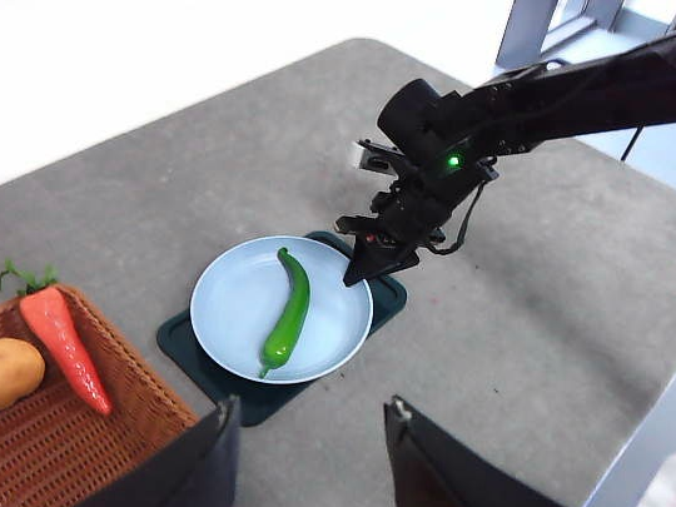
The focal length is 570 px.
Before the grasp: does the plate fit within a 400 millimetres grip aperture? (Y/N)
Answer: Y
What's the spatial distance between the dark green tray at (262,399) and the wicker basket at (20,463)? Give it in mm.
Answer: 225 millimetres
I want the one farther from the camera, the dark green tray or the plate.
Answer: The plate
